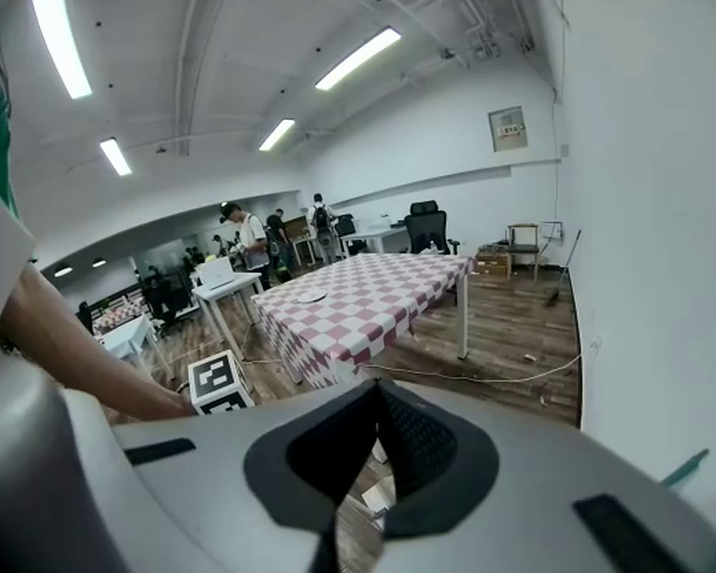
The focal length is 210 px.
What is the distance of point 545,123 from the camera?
1.466 metres

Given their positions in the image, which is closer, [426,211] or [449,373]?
[449,373]

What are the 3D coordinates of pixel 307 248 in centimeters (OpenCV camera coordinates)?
(-151.5, -112.4, 615.4)

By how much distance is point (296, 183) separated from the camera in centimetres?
497.7

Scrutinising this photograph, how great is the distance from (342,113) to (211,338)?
424.1cm

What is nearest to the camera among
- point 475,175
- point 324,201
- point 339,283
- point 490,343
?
point 339,283

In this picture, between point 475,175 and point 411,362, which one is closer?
point 411,362

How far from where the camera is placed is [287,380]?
1.607 meters

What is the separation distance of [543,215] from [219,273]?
3.784 meters

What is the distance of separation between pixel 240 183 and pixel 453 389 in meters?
5.308

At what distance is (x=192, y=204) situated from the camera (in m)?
3.614

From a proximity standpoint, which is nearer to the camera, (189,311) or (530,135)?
(530,135)

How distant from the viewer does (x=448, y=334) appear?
1.650 meters

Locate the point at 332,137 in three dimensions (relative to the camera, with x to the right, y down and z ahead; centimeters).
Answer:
(-60.1, -315.7, 384.9)

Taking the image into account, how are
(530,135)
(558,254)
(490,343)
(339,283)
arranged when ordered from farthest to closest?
1. (558,254)
2. (530,135)
3. (490,343)
4. (339,283)

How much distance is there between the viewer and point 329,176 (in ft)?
14.437

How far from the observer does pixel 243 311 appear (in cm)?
332.0

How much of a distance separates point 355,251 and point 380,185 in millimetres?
1452

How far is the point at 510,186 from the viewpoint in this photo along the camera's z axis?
215.3cm

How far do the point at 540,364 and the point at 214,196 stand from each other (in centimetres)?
569.2

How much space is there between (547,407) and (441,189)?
10.009 feet

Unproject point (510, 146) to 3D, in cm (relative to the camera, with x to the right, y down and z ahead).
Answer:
(188.4, -177.1, 190.7)

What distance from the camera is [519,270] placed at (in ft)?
7.652
